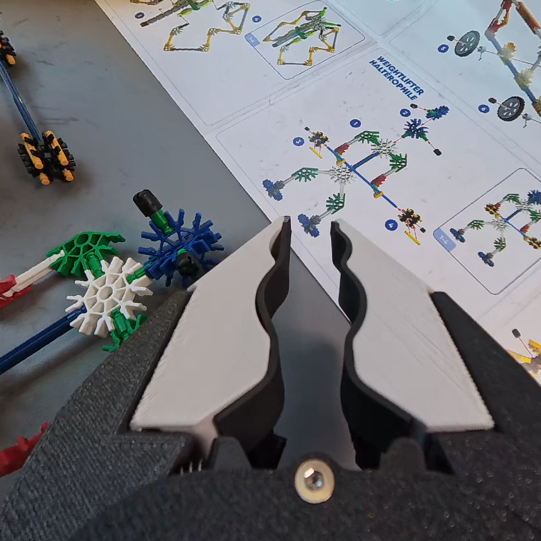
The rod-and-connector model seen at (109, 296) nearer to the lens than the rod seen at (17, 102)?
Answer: Yes.
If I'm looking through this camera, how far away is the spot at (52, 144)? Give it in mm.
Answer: The depth is 207 millimeters.
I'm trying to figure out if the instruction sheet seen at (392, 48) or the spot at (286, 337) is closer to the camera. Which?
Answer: The spot at (286, 337) is closer to the camera.
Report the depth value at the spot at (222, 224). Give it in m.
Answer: It's 0.196 meters away.
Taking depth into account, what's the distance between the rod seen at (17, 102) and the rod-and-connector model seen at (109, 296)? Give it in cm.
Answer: ~14.6 centimeters
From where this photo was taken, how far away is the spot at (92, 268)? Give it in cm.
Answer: 17.8 centimeters.
